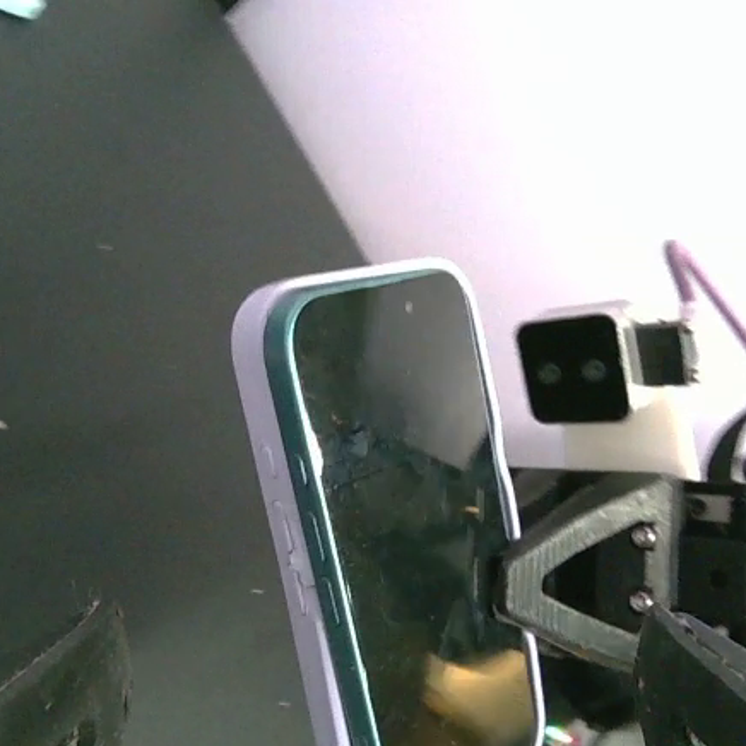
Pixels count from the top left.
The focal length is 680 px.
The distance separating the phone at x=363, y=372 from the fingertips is three inches.
